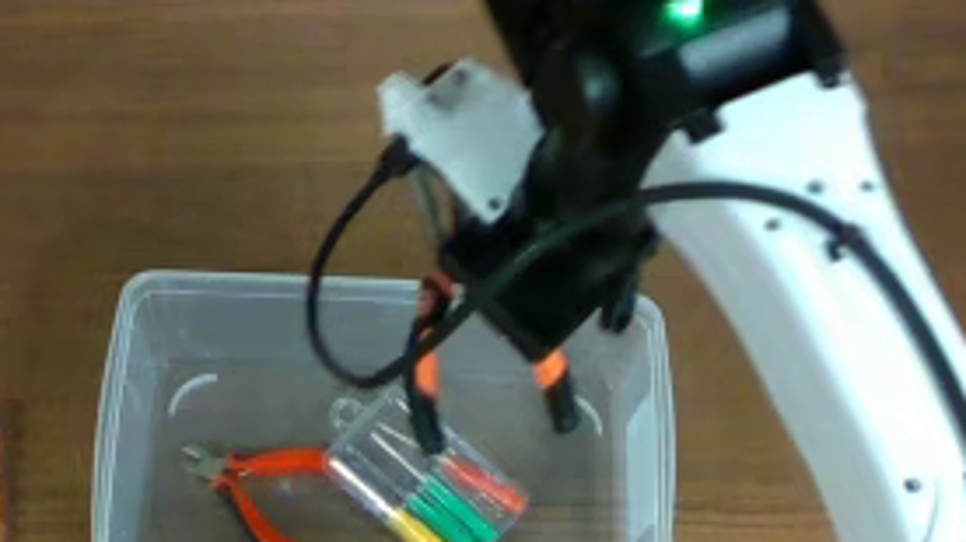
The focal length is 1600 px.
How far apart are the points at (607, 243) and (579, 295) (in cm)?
4.7
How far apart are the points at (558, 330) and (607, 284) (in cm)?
3.3
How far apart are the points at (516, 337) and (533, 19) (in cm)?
13.9
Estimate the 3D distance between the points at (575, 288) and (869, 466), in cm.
22.0
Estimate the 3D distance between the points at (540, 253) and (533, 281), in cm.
1.9
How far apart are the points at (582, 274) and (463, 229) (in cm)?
5.5
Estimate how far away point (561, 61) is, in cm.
53.9
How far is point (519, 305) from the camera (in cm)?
68.6
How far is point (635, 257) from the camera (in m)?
0.704
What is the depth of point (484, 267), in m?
0.688
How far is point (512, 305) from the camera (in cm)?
68.5
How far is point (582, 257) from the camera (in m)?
0.664
